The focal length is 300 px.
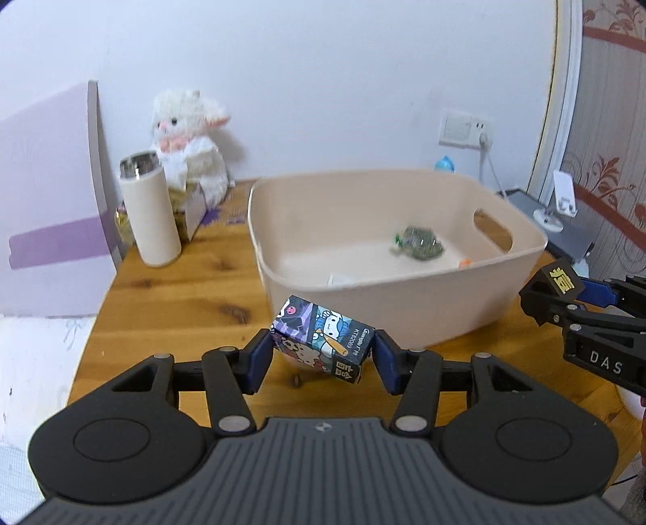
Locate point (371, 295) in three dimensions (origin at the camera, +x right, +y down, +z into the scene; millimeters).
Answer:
(31, 20, 197)

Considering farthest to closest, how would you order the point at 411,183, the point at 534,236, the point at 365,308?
1. the point at 411,183
2. the point at 534,236
3. the point at 365,308

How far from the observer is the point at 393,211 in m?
0.40

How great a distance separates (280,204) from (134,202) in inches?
7.35

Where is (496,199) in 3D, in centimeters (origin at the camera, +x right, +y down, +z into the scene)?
(21.5, -8.3, 32.8)

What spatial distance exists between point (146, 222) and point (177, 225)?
0.246 ft

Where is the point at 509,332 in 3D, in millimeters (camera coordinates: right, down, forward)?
(218, 79, 302)

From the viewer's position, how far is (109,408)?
55 mm

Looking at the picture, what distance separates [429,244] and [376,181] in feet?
0.37

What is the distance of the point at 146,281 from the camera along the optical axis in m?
0.36

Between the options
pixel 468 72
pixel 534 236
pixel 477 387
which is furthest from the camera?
pixel 468 72

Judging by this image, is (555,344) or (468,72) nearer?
(555,344)

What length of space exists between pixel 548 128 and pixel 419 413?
1015 millimetres

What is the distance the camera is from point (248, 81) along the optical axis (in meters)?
0.50

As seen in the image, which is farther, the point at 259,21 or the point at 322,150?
the point at 322,150

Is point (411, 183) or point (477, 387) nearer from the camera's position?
point (477, 387)

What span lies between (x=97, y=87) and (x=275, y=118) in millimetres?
403

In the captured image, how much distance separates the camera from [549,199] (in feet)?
2.56

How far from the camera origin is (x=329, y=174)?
348mm

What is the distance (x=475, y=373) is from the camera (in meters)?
0.08

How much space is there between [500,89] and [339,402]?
80.8cm

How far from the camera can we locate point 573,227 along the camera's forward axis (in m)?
0.62

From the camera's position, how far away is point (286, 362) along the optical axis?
27.3cm
